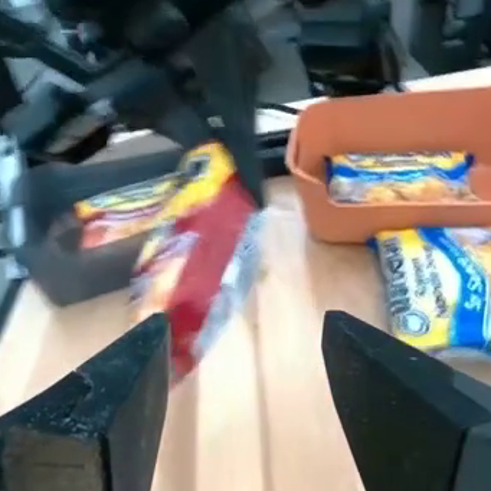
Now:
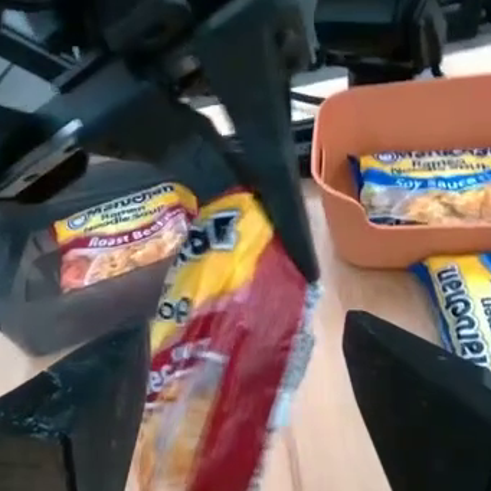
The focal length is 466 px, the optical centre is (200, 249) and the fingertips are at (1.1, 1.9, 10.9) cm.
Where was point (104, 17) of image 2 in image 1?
[131, 26]
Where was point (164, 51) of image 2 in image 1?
[169, 51]
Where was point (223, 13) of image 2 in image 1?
[210, 28]
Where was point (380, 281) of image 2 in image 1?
[341, 253]
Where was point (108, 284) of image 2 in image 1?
[123, 244]
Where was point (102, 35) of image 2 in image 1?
[130, 37]
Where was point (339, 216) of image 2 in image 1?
[309, 199]
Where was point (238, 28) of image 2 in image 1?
[214, 35]
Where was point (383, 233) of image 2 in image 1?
[342, 211]
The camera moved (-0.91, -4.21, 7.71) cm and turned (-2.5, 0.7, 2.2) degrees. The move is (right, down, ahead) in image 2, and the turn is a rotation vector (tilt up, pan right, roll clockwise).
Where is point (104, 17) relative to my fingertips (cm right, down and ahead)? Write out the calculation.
Same point in image 1: (131, 26)
Lens distortion: small, but the shift is too small to rely on once the turn is undone
Estimated depth ≈ 13.2 cm
Right of the camera = (x - centre x) * depth / focal length = (104 - 200) * 13.2 / 466 = -2.7 cm
Down from the camera = (y - centre y) * depth / focal length = (17 - 249) * 13.2 / 466 = -6.6 cm
From the fingertips = (right, down, depth) - fingertips = (-2.7, -6.6, 13.2) - (1.1, 1.9, 10.9) = (-3.8, -8.5, 2.3) cm
Between the fingers? no
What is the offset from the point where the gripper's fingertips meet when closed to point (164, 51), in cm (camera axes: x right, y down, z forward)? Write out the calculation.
Same point in image 1: (169, 51)
Lens distortion: small, but the shift is too small to rely on once the turn is undone
Estimated depth ≈ 14.1 cm
Right of the camera = (x - centre x) * depth / focal length = (164 - 200) * 14.1 / 466 = -1.1 cm
Down from the camera = (y - centre y) * depth / focal length = (51 - 249) * 14.1 / 466 = -6.0 cm
From the fingertips = (right, down, depth) - fingertips = (-1.1, -6.0, 14.1) - (1.1, 1.9, 10.9) = (-2.2, -7.9, 3.2) cm
Between the fingers? no
